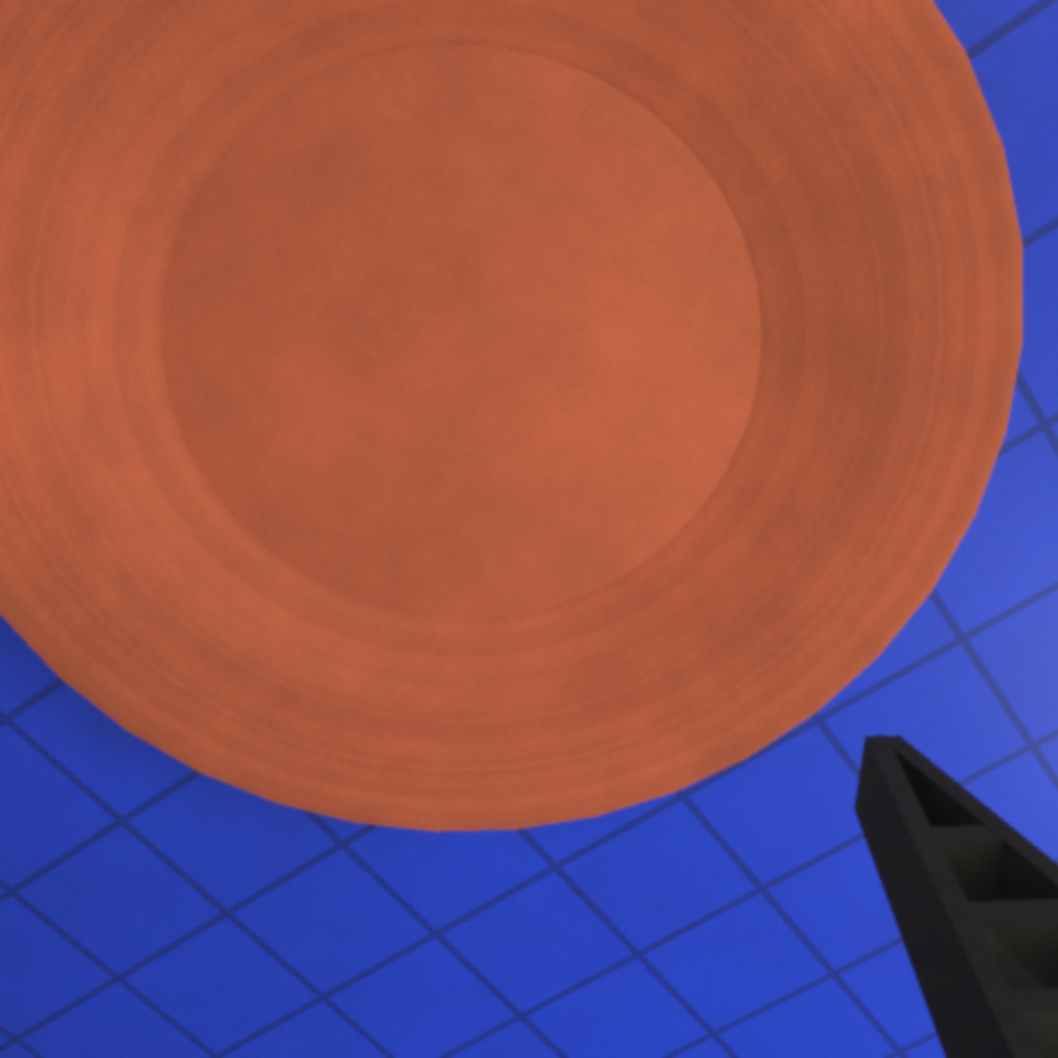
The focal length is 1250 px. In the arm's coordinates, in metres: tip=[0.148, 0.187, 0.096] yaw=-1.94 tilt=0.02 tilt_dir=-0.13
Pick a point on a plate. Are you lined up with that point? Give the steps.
Plate: pixel (452, 373)
Going straight down, the gripper lands at: (444, 322)
Error right in the image: about 0.001 m
Error up in the image: about -0.011 m
Image right, in the arm's axes = (cos(yaw), sin(yaw)) = (cos(-1.94), sin(-1.94)) = (-0.361, -0.933)
Image up, in the arm's axes = (-sin(yaw), cos(yaw)) = (0.933, -0.361)
Move = error right * image right + error up * image up = 0.001 * (-0.361, -0.933) + (-0.011) * (0.933, -0.361) = (-0.011, 0.003) m
Goal = tip + move = (0.148, 0.187) + (-0.011, 0.003) = (0.137, 0.190) m
Length of the move = sqrt((-0.011)^2 + 0.003^2) = 0.011 m
Lined up (within 0.02 m)? 0.011 < 0.02, so yes
